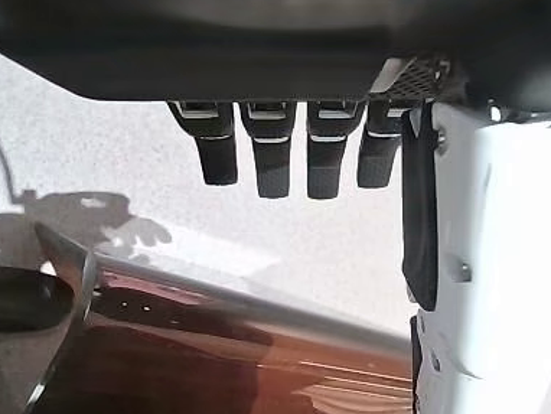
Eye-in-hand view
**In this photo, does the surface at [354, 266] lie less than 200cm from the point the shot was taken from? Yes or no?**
Yes

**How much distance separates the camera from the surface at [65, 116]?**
55.8cm

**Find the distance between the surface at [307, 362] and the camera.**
28.3cm

